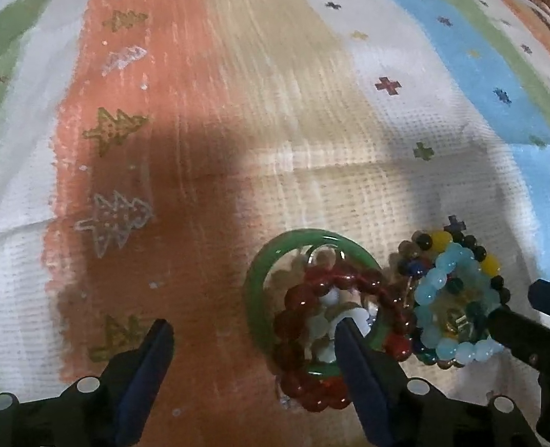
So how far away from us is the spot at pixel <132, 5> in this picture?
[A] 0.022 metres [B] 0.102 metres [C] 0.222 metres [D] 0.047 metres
[C] 0.222 metres

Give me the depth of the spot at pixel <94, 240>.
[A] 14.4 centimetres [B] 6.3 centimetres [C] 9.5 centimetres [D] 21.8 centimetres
[A] 14.4 centimetres

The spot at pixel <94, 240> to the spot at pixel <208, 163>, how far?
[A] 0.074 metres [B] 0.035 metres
[A] 0.074 metres

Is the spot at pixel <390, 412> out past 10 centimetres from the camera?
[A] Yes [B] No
[B] No

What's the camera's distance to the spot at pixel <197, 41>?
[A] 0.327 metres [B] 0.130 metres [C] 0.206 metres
[C] 0.206 metres

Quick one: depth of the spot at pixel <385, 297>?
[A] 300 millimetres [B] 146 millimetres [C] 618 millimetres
[B] 146 millimetres

